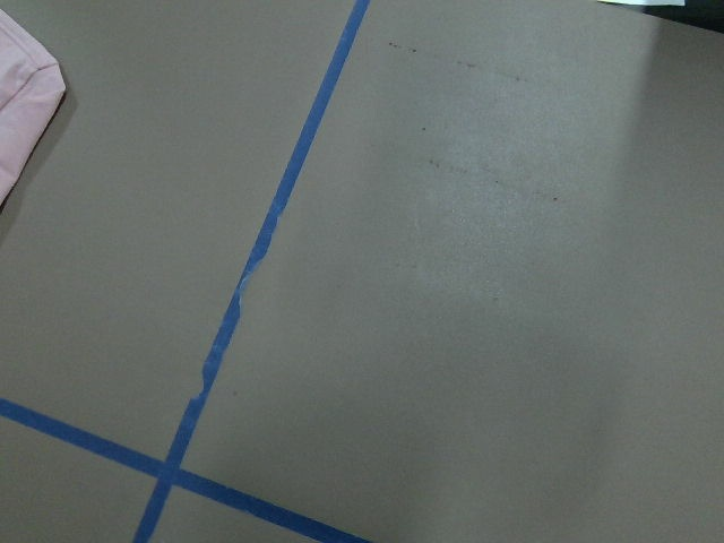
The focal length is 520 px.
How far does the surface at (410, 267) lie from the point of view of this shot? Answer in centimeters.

34.3 cm

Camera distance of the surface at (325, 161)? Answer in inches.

14.3 in

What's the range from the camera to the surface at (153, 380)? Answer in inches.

13.1 in

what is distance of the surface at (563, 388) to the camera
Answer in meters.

0.321 m

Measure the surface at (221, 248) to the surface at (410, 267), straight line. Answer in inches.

5.0 in

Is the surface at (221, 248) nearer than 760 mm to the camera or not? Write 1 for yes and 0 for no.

1

